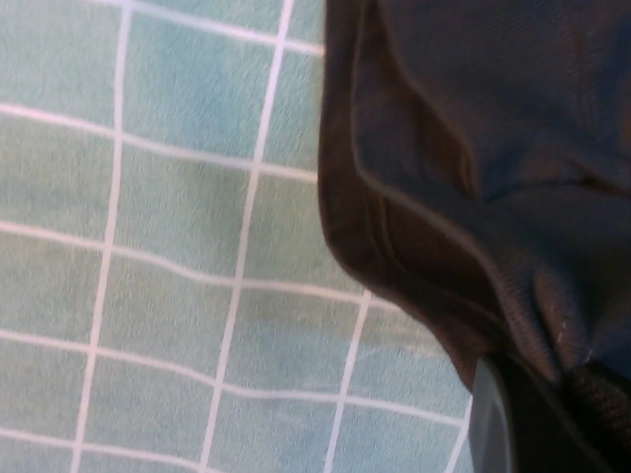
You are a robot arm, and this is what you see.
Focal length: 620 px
true distance pixel column 410, row 279 to pixel column 598, row 32 (cm): 9.1
depth to pixel column 14, row 445 (cm): 23.2
pixel column 614, row 46 depth value (cm): 18.7
